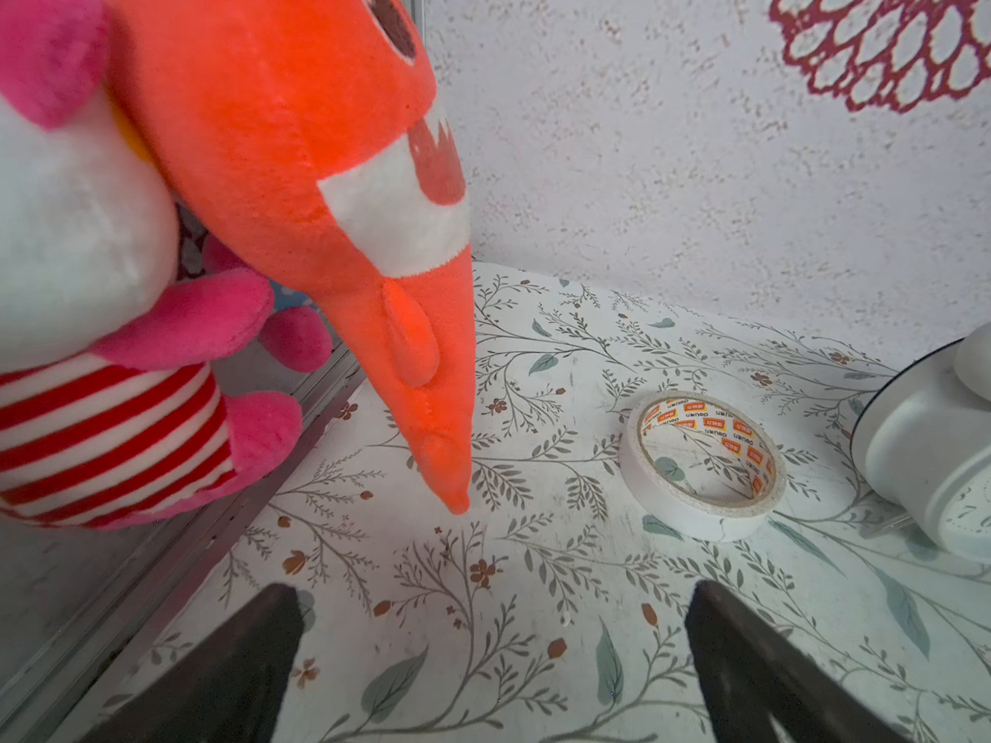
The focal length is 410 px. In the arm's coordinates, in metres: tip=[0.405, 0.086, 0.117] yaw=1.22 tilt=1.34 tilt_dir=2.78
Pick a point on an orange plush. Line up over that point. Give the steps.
Orange plush: at (324, 193)
Spot straight below the gripper: (493, 730)
Offset right in the image ≈ -0.046 m
Offset up in the image ≈ 0.061 m
Image right, in the arm's axes = (cos(yaw), sin(yaw)) = (cos(1.22), sin(1.22)) = (0.344, 0.939)
Image up, in the arm's axes = (-sin(yaw), cos(yaw)) = (-0.939, 0.344)
Move = offset right × image right + offset up × image up = -0.046 × (0.344, 0.939) + 0.061 × (-0.939, 0.344) = (-0.073, -0.022) m
Goal = tip + move = (0.405, 0.086) + (-0.073, -0.022) = (0.332, 0.064) m
Length of the move = √((-0.073)² + (-0.022)²) = 0.076 m
Lined up to begin with (within 0.02 m)? 0.076 ≥ 0.02, so no
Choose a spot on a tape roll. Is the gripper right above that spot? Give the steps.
Tape roll: at (702, 462)
Spot straight below the gripper: (493, 730)
Offset right in the image ≈ 0.132 m
Offset up in the image ≈ 0.128 m
Image right, in the arm's axes = (cos(yaw), sin(yaw)) = (cos(1.22), sin(1.22)) = (0.344, 0.939)
Image up, in the arm's axes = (-sin(yaw), cos(yaw)) = (-0.939, 0.344)
Move = offset right × image right + offset up × image up = 0.132 × (0.344, 0.939) + 0.128 × (-0.939, 0.344) = (-0.075, 0.168) m
Goal = tip + move = (0.405, 0.086) + (-0.075, 0.168) = (0.330, 0.254) m
Length of the move = √((-0.075)² + 0.168²) = 0.184 m
Lined up (within 0.02 m)? 0.184 ≥ 0.02, so no
